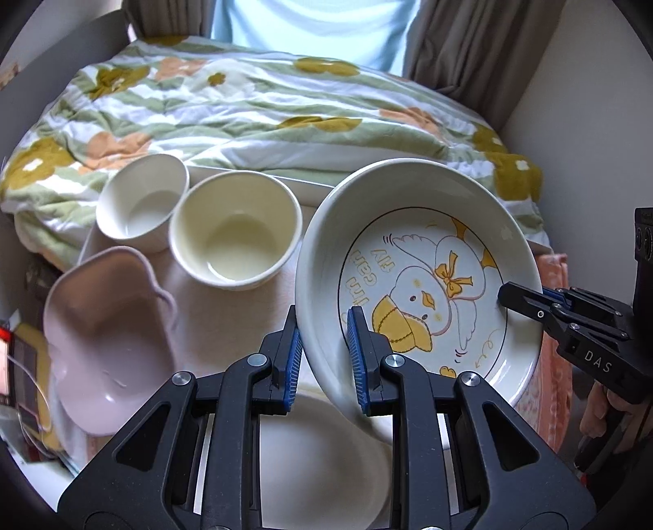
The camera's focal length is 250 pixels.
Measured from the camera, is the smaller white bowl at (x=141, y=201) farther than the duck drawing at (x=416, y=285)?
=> Yes
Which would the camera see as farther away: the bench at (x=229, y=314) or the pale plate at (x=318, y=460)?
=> That's the bench.
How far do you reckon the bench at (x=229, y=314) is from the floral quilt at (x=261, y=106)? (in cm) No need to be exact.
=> Roughly 65 centimeters in a straight line.
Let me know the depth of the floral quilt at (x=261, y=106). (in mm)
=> I'd estimate 642 millimeters.
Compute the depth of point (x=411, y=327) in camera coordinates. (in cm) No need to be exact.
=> Roughly 14 centimeters.
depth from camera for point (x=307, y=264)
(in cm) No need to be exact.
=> Point (x=307, y=264) sits about 11 centimeters away.
